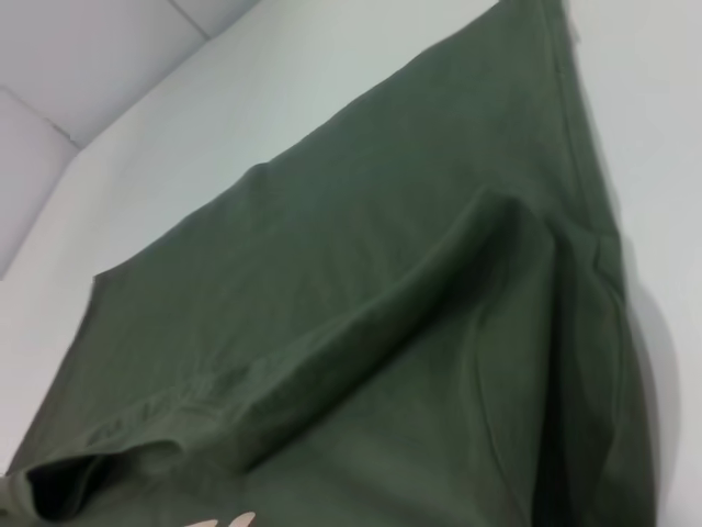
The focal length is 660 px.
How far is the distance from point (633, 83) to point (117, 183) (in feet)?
2.458

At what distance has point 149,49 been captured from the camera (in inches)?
42.97

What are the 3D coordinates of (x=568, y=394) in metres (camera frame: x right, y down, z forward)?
(0.081, 0.049, 0.257)

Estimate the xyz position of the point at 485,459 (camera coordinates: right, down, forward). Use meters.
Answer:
(0.050, 0.075, 0.260)

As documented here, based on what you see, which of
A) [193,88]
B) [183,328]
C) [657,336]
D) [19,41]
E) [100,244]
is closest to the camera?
[657,336]

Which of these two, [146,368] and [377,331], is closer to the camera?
[377,331]

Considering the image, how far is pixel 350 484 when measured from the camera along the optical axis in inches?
11.72

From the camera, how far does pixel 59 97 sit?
3.872 feet

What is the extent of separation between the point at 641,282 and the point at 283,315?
0.226m

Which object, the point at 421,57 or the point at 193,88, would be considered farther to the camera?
the point at 193,88

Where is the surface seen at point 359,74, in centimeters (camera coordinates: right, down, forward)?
(0.2, -16.9, 58.5)

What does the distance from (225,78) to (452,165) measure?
56.3 cm

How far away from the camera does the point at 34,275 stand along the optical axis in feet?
3.063

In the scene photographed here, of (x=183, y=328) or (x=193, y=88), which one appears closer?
(x=183, y=328)

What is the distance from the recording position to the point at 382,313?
0.342 m

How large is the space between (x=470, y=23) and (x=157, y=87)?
0.769 m

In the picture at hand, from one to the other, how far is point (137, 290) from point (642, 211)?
475 millimetres

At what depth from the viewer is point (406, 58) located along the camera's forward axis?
0.539 metres

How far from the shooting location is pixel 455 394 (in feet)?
0.950

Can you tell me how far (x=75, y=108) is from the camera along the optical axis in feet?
3.917

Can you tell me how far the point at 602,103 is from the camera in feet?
1.149

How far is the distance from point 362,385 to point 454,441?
72 mm

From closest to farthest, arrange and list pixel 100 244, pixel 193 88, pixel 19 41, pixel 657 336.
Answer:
pixel 657 336, pixel 100 244, pixel 193 88, pixel 19 41
